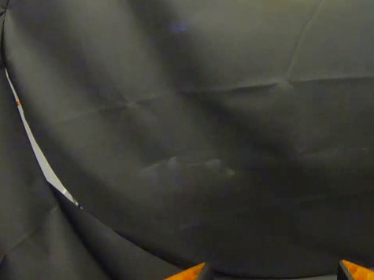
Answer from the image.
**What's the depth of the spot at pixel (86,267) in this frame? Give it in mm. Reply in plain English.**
Relative to the camera, the spot at pixel (86,267) sits at a depth of 600 mm.

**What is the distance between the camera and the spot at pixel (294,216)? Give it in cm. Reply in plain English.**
The range from the camera to the spot at pixel (294,216) is 64.2 cm.

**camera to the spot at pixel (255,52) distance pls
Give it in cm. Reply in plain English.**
The camera is separated from the spot at pixel (255,52) by 46.8 cm.

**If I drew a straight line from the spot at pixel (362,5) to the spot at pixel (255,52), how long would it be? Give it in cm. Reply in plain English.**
Straight-line distance, the spot at pixel (362,5) to the spot at pixel (255,52): 26.6 cm.

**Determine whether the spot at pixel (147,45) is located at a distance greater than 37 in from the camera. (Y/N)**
N

